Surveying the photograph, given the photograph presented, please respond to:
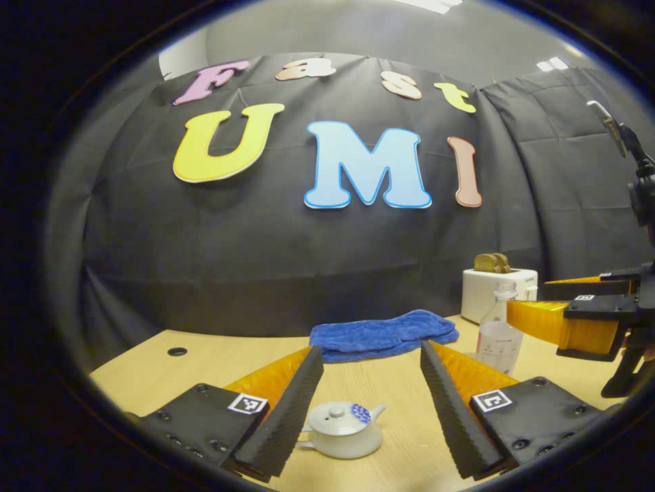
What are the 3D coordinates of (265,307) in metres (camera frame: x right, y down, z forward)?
(-0.170, 0.178, 0.540)

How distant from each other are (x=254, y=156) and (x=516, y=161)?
0.965 m

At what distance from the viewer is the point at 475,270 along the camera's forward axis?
19.87 inches

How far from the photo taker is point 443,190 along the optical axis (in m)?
0.596

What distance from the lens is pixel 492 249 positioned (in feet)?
1.932

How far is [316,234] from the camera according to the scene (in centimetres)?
55.9

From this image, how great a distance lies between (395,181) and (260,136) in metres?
0.429

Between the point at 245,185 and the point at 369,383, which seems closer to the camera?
the point at 369,383

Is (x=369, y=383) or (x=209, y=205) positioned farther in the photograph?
(x=209, y=205)

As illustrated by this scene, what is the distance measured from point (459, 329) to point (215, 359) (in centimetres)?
62.5

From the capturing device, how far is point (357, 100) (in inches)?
23.96

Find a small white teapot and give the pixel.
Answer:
(341, 430)

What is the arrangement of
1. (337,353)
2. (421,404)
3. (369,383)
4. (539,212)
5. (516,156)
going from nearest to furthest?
(421,404)
(369,383)
(337,353)
(539,212)
(516,156)

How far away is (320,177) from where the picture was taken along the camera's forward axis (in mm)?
569

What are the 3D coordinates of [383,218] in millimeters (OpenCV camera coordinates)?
(149, -86, 573)

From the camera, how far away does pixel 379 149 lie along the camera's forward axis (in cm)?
58.7

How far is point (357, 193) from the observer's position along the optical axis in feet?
1.884

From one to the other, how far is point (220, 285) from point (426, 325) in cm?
55.0

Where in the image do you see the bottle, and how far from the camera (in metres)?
(499, 335), 0.175 metres
